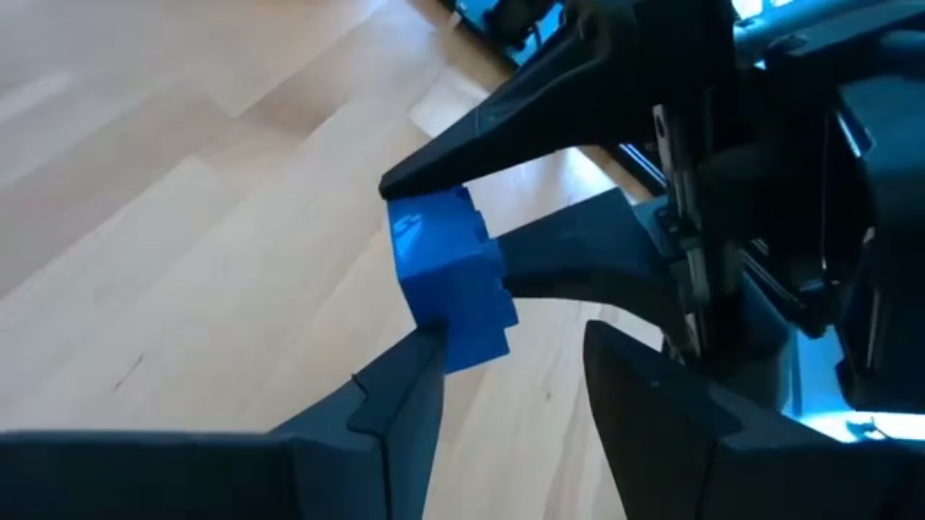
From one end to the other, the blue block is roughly 49 millimeters.
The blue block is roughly 25 millimeters across.
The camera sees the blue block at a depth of 114 millimeters.
